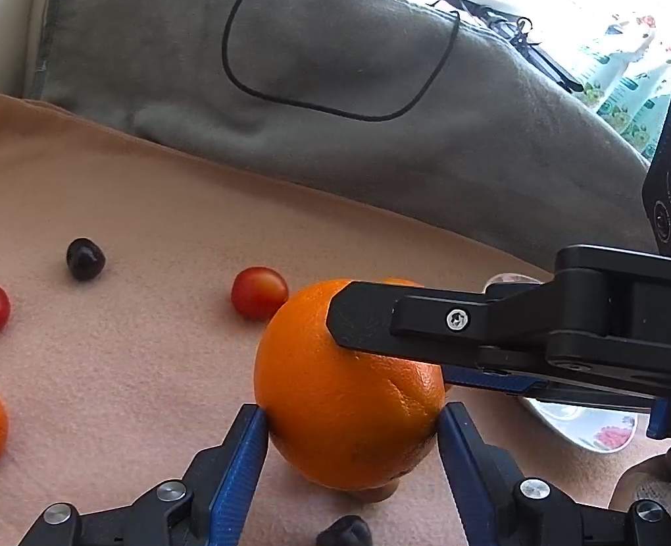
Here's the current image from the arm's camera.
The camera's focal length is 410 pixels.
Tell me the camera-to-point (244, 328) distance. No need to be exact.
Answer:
228 mm
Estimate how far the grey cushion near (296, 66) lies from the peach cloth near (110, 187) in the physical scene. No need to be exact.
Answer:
164 mm
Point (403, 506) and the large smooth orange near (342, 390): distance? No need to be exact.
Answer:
113 mm
